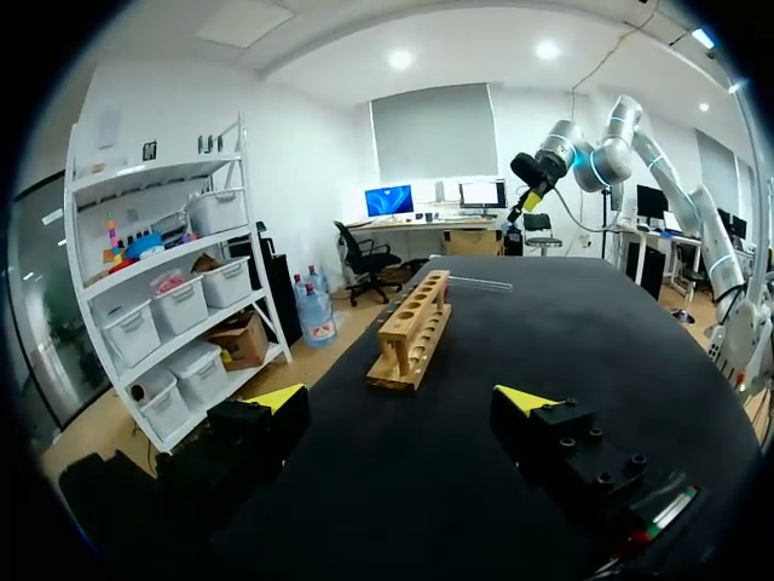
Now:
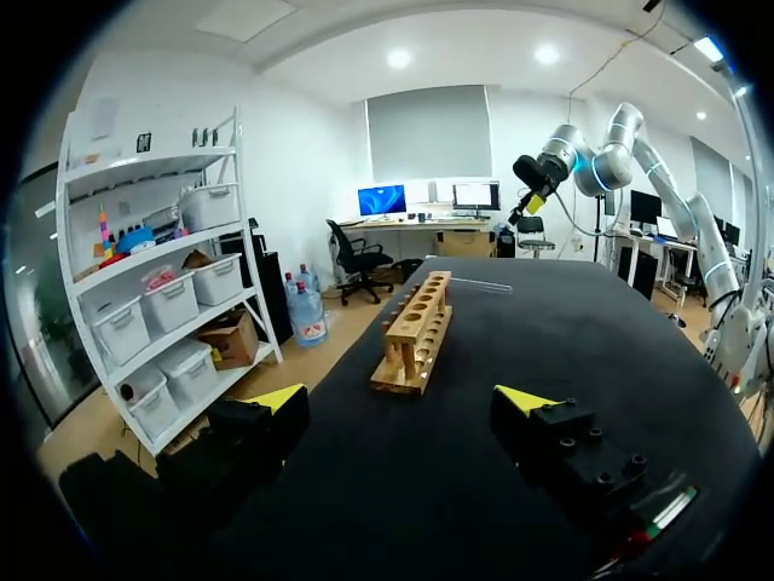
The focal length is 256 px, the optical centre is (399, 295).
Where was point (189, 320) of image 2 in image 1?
[198, 322]
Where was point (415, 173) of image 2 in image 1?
[422, 173]
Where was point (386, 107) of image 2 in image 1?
[390, 107]
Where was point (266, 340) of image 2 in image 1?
[276, 341]
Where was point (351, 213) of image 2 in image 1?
[359, 214]
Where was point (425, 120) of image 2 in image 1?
[429, 120]
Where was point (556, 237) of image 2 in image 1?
[563, 234]
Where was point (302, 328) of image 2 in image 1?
[311, 329]
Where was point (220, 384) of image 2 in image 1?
[230, 384]
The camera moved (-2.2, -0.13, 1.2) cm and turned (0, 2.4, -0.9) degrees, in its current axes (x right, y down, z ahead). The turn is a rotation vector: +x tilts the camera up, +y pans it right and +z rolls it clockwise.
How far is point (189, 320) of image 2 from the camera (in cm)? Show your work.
Same point in image 1: (198, 322)
Lens distortion: too large to triangulate
Estimated depth ≈ 97.0 cm
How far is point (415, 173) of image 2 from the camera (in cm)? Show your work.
Same point in image 1: (422, 173)
Lens distortion: too large to triangulate
Estimated depth ≈ 282.8 cm
